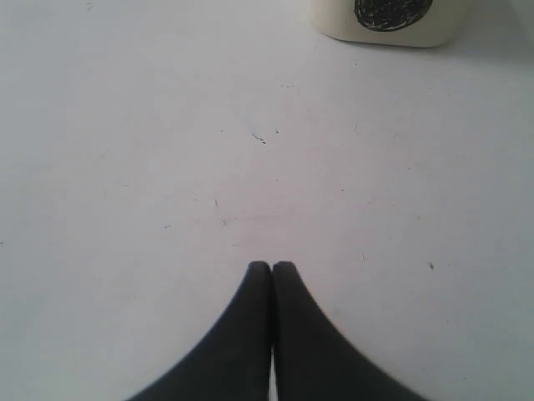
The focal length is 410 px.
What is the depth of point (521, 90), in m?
0.38
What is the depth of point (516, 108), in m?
0.36
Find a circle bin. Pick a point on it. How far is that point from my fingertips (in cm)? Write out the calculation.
Where the fingertips would meet: pixel (271, 291), depth: about 12.0 cm
Circle bin: pixel (389, 17), depth: about 37.5 cm
Forward = object depth - fingertip depth = 37.5 - 12.0 = 25.5 cm
Right of the fingertips: about 11.0 cm
Down from the fingertips: about -18.1 cm
Straight-line distance = sqrt(forward^2 + right^2 + down^2) = sqrt(25.5^2 + 11.0^2 + (-18.1)^2) = 33.1 cm
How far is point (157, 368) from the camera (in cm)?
20.2
